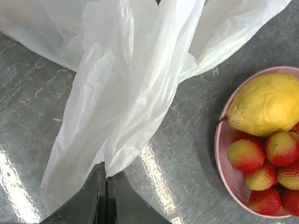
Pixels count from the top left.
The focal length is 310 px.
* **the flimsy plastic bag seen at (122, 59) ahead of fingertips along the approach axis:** 39 mm
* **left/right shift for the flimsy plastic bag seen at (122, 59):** 7 mm right
